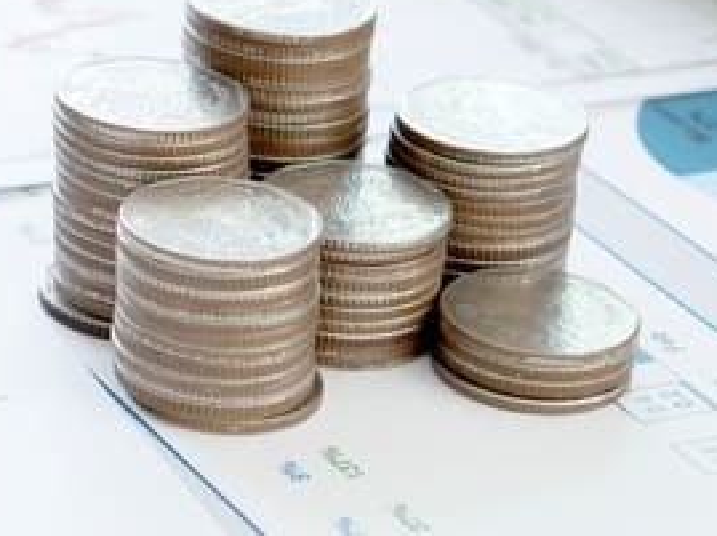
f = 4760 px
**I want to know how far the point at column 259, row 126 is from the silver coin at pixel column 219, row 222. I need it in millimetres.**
39 mm

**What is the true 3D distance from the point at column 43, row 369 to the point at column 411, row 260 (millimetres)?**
My estimate is 54 mm.

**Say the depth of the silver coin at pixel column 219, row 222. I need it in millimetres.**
Estimated at 651 mm.

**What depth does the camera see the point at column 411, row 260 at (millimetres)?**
That's 666 mm.

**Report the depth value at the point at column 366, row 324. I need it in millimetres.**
Looks like 667 mm.

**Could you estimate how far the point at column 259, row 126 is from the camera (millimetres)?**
That's 686 mm.

